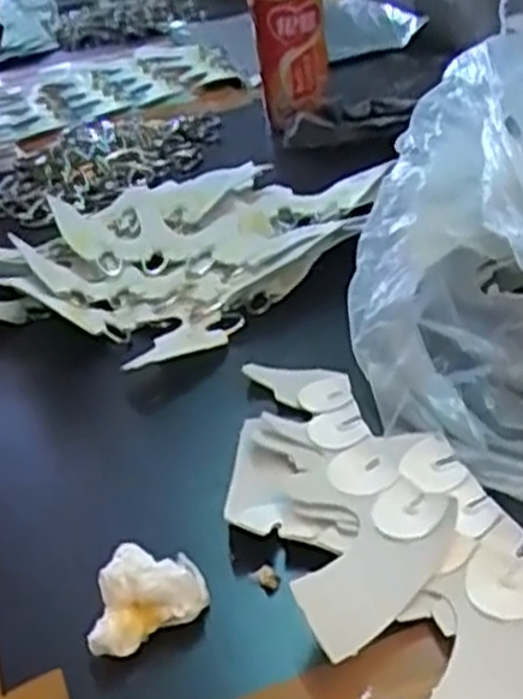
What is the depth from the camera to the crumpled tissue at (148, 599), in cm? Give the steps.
Edges: (102, 599), (210, 599)
Real size parallel to the image plane ≈ 4.4 cm
Apparent size = 210 − 102 = 108 px
Focal length ≈ 900 px
Depth = focal length × real size ÷ apparent size = 900 × 4.4 ÷ 108 = 36.7 cm
